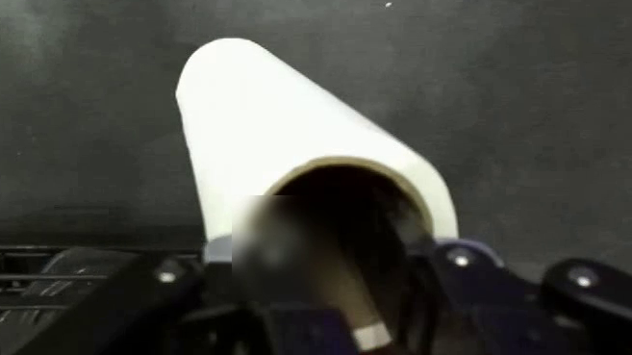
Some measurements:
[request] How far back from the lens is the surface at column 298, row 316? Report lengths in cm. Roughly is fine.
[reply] Around 10 centimetres.
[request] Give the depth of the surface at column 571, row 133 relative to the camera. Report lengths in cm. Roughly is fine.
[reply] Around 48 centimetres.
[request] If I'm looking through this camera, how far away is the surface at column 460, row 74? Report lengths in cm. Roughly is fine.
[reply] Around 45 centimetres.
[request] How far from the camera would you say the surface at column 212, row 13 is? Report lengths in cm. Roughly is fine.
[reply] Around 39 centimetres.
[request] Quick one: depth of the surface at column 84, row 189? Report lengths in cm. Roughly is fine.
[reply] Around 41 centimetres.
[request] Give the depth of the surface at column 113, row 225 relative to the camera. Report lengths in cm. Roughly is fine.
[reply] Around 42 centimetres.
